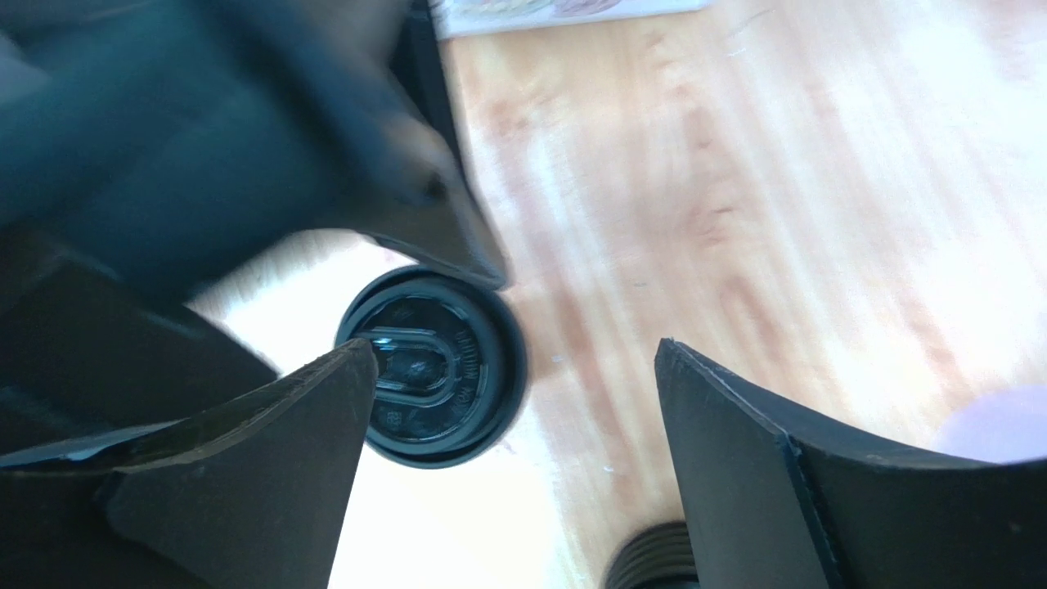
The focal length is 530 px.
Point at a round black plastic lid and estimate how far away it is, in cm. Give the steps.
Location: (438, 325)
Opposite edges: (405, 269), (468, 459)
Size in the image = √((468 − 405)² + (459 − 269)²) = 200 px
Actual size ≈ 8.6 cm
Depth = focal length × actual size ÷ size in the image = 530 × 8.6 ÷ 200 = 22.8 cm
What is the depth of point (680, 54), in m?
0.315
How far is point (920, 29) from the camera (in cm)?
29.1
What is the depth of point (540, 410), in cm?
31.2
